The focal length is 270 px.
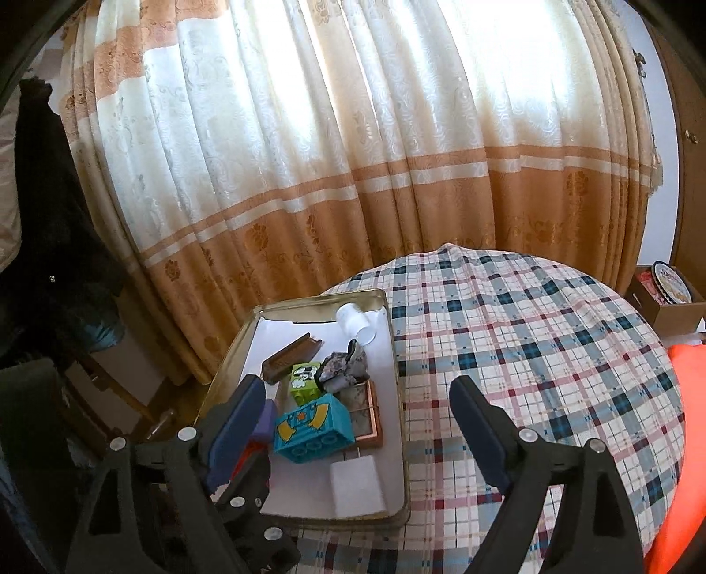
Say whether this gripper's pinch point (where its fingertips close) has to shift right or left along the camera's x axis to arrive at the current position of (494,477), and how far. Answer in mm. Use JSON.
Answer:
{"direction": "right", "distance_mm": 41}

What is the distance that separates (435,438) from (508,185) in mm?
590

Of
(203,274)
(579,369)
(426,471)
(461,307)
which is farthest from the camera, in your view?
(203,274)

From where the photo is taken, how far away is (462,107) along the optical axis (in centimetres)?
42.6

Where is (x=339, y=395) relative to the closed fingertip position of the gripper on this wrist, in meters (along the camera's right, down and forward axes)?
(-0.017, 0.054, 0.129)

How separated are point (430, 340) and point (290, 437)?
0.207 meters

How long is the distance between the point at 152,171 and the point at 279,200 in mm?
482

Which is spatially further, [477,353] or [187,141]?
[187,141]

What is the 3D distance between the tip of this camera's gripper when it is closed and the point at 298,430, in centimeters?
11.4

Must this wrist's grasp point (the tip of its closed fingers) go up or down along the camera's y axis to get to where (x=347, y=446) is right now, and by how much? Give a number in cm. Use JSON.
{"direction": "down", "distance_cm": 8.7}

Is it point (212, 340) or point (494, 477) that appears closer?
point (494, 477)

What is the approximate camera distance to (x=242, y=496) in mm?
89

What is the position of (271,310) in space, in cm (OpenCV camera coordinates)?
(-12.5, 0.9, 39.1)

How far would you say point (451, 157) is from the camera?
52.0 centimetres

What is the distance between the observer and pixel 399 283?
44.0 centimetres

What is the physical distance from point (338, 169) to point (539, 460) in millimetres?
644

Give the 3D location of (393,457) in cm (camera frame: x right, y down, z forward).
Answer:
(3.3, 13.1, 20.6)

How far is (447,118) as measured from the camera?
46.5 centimetres

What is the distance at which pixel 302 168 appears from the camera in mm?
616

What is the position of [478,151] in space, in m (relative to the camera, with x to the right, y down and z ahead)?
(0.261, -0.327, 0.472)

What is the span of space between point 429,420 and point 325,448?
0.340 ft

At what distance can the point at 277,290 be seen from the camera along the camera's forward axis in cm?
81.9

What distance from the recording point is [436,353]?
1.017ft

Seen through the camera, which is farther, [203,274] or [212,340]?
[212,340]

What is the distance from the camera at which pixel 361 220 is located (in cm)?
64.6

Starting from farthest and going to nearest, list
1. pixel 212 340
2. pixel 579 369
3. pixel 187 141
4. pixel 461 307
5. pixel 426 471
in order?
pixel 212 340 > pixel 187 141 > pixel 461 307 > pixel 579 369 > pixel 426 471

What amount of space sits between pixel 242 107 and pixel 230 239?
0.402 m
